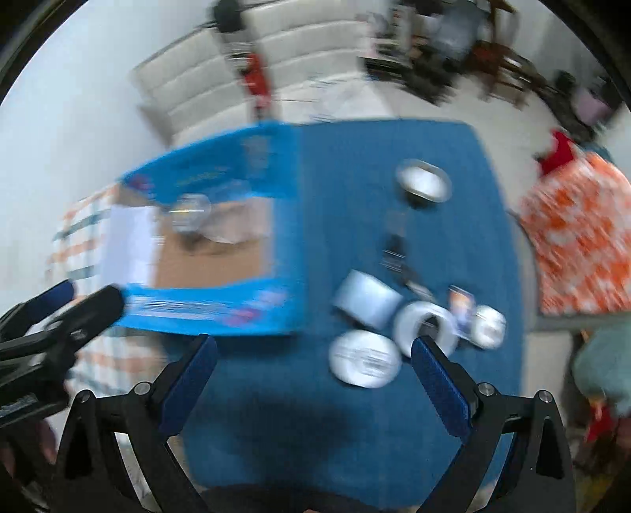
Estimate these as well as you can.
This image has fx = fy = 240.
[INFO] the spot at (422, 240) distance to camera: 0.310 m
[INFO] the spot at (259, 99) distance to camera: 0.901 m
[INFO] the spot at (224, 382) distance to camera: 0.312 m
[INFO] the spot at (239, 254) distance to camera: 0.346 m
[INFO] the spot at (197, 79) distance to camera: 0.681 m
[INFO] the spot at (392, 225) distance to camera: 0.321 m
